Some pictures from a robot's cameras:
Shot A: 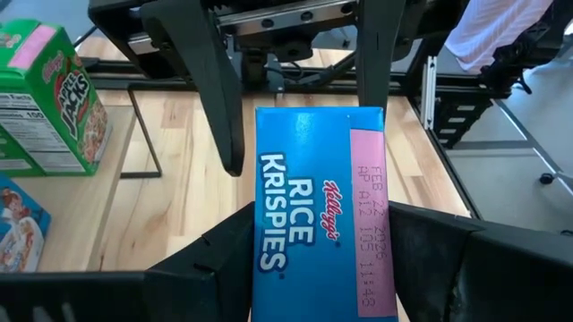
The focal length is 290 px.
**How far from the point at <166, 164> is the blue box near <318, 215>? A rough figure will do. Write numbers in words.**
Forty-six centimetres

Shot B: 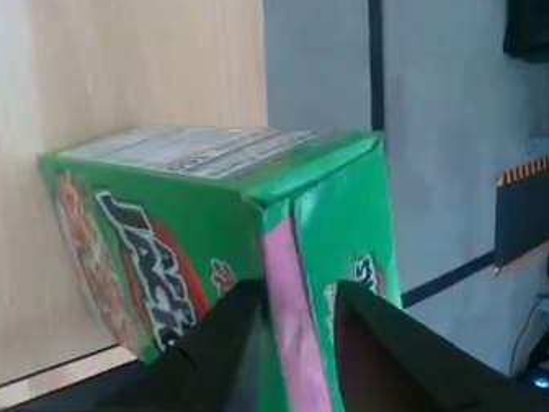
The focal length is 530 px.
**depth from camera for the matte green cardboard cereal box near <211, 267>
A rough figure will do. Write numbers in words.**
Twelve centimetres

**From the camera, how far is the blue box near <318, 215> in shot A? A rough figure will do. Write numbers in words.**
Nine centimetres

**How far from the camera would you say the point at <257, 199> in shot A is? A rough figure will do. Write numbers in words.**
Nine centimetres

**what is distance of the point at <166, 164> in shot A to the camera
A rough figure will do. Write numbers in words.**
Forty-nine centimetres

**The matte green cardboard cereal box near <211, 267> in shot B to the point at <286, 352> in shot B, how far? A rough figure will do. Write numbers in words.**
Three centimetres

